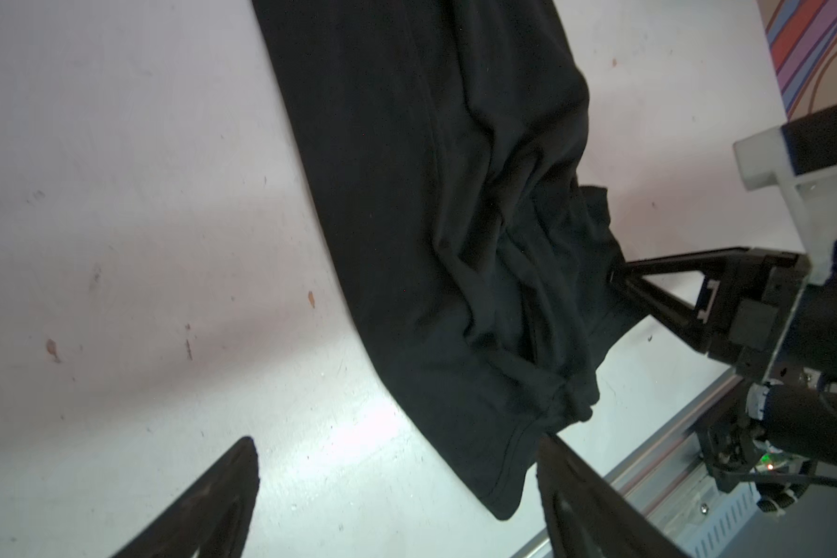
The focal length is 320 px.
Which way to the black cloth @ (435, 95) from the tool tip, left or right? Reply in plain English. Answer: Measured against the claw, the black cloth @ (435, 95) lies right.
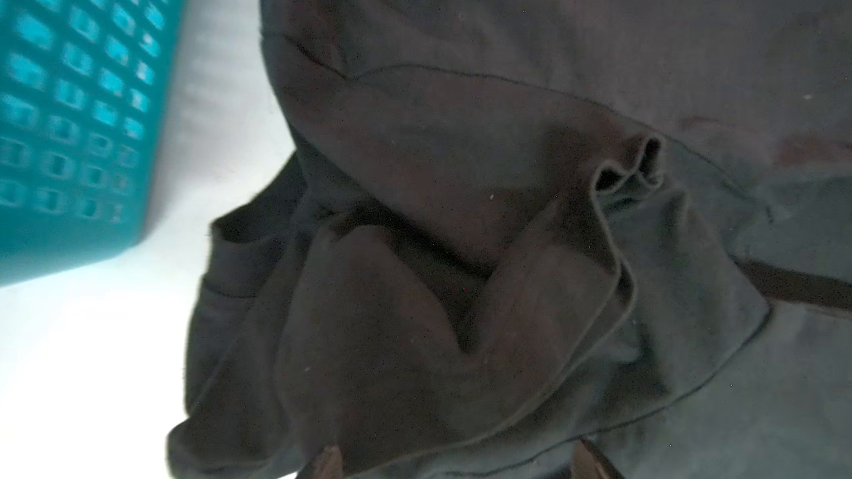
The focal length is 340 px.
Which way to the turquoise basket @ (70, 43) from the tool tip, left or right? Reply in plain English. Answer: Measured against the claw, the turquoise basket @ (70, 43) lies left.
